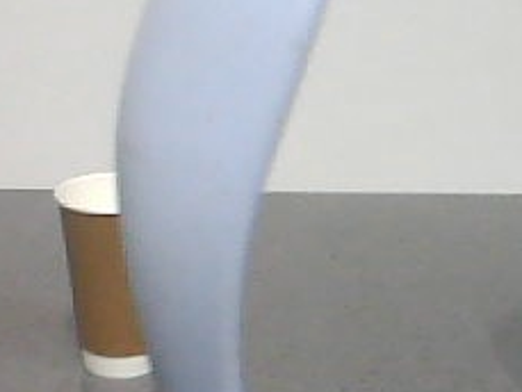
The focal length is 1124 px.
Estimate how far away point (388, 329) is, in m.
0.891
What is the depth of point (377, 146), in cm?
120.3
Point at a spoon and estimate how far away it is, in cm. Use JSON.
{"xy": [208, 269], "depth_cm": 9.6}
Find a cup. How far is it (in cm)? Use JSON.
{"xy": [99, 269], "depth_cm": 76.5}
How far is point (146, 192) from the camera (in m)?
0.097
